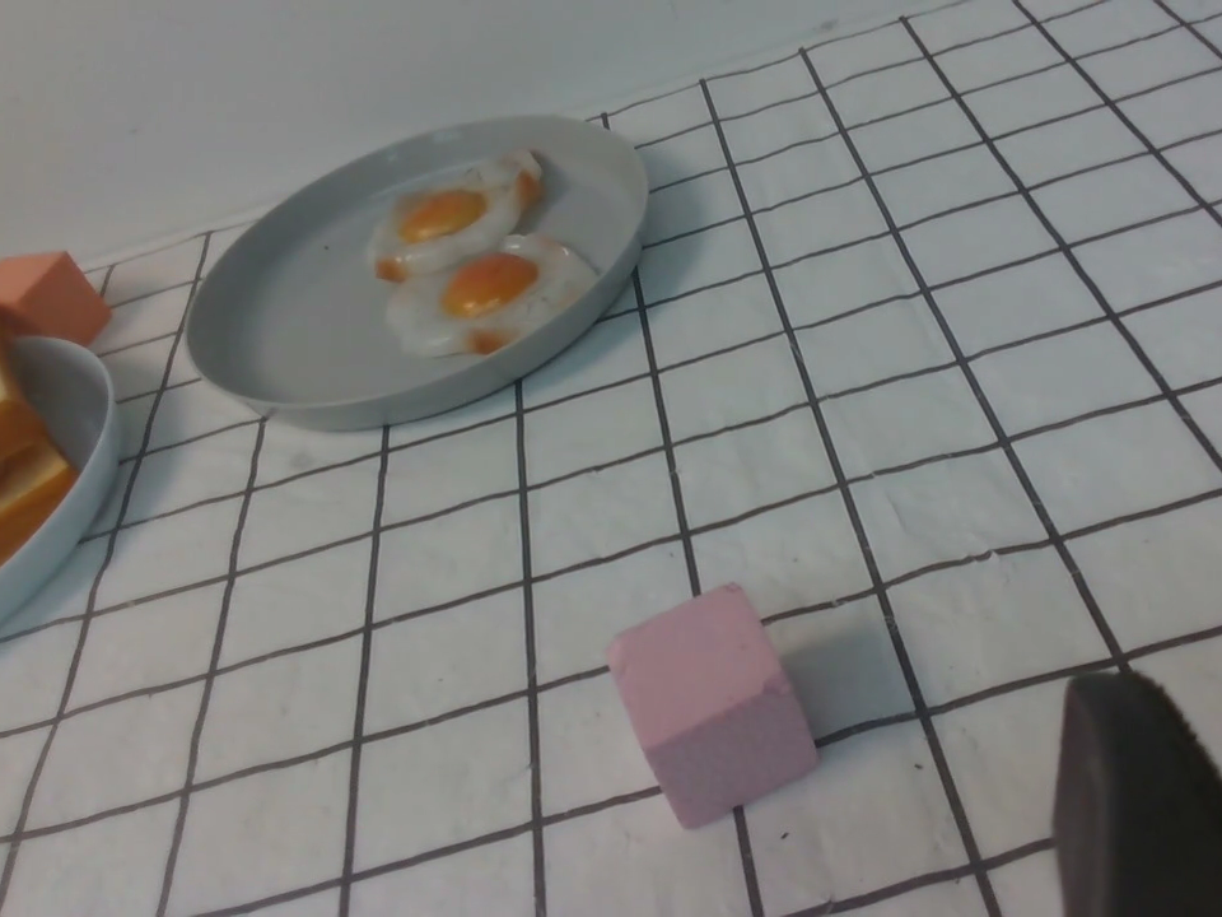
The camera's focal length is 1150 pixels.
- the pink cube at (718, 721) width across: 34 mm.
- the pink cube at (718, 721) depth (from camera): 243 mm.
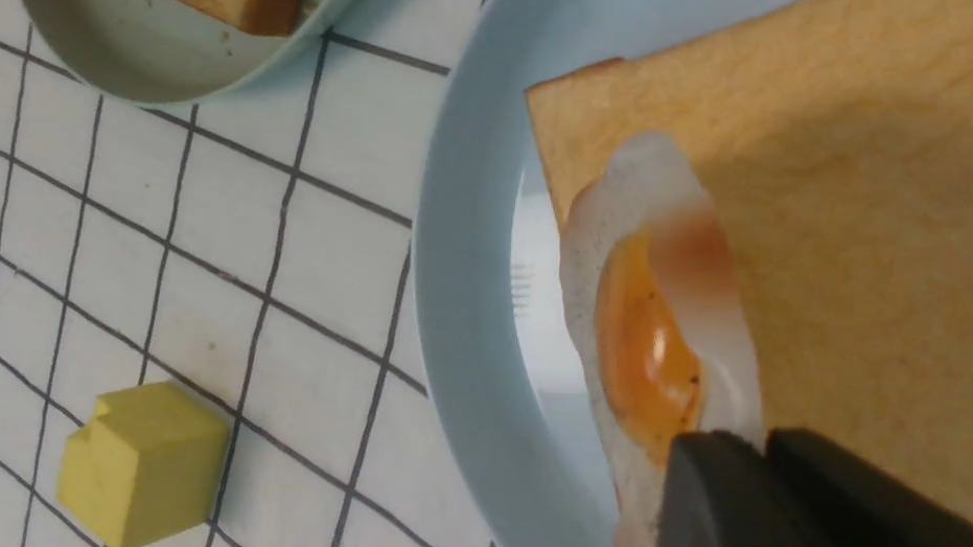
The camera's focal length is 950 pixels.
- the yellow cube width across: 51 mm.
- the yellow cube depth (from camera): 288 mm.
